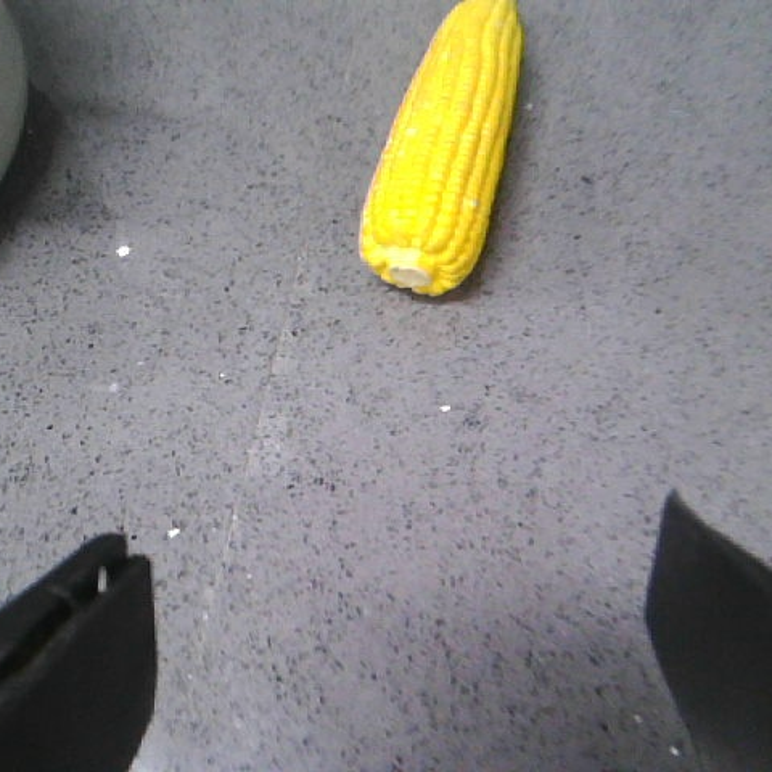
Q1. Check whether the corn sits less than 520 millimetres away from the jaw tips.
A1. Yes

